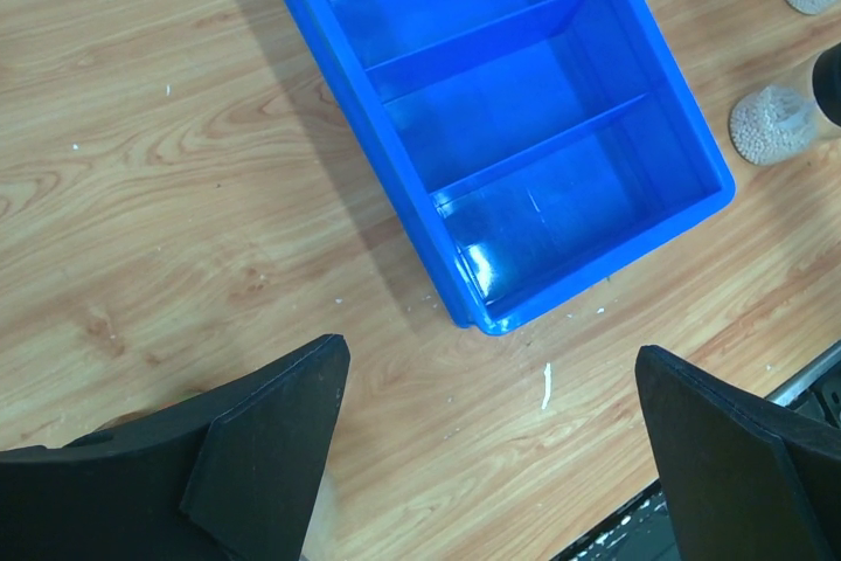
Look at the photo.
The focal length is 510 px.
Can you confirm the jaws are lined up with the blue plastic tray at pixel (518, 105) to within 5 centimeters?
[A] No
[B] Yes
A
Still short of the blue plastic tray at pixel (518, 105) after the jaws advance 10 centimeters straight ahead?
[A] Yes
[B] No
A
